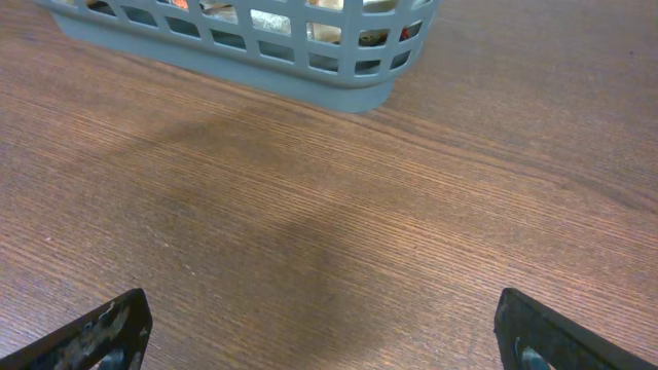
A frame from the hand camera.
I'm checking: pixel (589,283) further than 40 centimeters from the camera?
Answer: no
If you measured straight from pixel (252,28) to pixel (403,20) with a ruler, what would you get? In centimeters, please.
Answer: approximately 9.5 centimeters
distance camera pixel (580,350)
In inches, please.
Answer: approximately 2.4 inches
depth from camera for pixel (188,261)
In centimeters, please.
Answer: approximately 19.9 centimeters
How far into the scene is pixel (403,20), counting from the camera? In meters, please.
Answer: approximately 0.192 meters
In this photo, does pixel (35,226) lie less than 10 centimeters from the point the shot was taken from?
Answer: no
